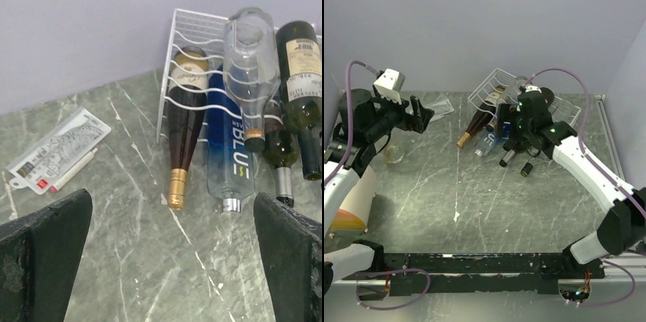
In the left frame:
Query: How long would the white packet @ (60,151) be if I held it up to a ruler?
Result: 18.6 cm
